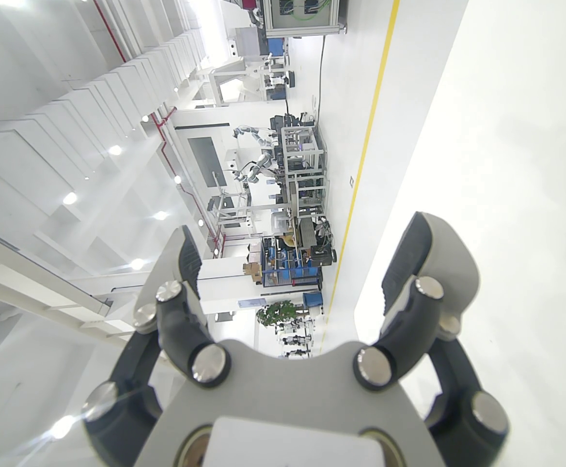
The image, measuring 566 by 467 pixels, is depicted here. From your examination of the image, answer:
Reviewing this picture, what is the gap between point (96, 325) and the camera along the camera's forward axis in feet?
16.286

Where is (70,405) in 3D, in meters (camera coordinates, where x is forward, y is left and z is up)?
(4.308, 3.714, -2.972)

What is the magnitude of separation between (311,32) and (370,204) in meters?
2.095

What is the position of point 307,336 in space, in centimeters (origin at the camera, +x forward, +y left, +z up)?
(685.9, -77.2, -308.3)

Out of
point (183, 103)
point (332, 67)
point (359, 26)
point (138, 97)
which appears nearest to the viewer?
point (359, 26)

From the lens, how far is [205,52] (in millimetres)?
5583

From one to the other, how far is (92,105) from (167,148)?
2.690 metres

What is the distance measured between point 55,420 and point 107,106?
5246 mm

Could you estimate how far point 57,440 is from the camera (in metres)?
3.908

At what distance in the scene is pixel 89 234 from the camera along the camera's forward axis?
4000 mm

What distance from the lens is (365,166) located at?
2.235m

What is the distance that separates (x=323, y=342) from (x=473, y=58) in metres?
6.985

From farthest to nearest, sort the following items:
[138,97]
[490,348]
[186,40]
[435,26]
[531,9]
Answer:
[186,40], [138,97], [435,26], [490,348], [531,9]

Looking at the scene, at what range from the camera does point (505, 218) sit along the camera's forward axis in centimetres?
20.6

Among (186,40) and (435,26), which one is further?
(186,40)

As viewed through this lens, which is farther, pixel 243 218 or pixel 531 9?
pixel 243 218

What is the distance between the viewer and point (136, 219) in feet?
17.950

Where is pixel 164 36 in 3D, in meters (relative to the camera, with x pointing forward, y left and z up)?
(5.210, 3.052, 5.086)

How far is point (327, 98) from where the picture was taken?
3.268 meters

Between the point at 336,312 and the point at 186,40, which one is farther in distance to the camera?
the point at 186,40

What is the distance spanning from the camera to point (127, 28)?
13.947 ft

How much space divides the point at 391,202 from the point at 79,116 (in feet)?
14.846

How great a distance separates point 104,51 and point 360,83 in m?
5.418
